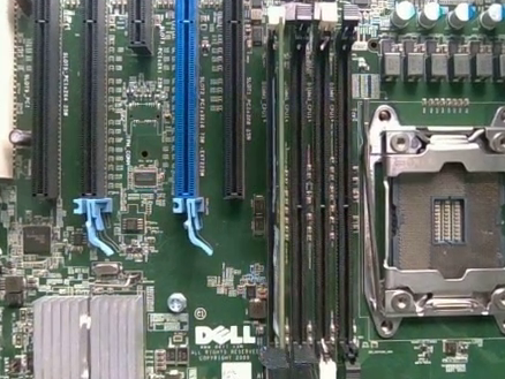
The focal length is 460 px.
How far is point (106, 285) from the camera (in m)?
0.20
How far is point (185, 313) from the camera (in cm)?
20.3
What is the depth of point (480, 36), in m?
0.21
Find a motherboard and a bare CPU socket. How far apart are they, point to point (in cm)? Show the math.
Motherboard: pixel (164, 289), depth ≈ 20.3 cm
Bare CPU socket: pixel (452, 214), depth ≈ 20.5 cm
Gap in the image plane ≈ 13.4 cm
Depth gap = 20.5 − 20.3 = 0.2 cm
Total distance = √(gap in the image plane² + depth gap²) = √(13.4² + 0.2²) = 13.4 cm
